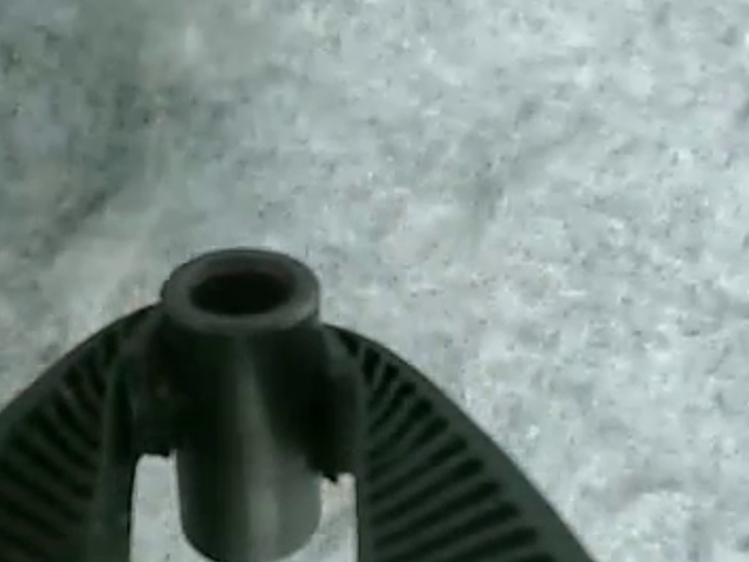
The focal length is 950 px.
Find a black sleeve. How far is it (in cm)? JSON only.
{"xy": [240, 442], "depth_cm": 11.3}
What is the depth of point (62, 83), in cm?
19.8
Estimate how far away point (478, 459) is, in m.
0.098
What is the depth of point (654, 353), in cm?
19.9
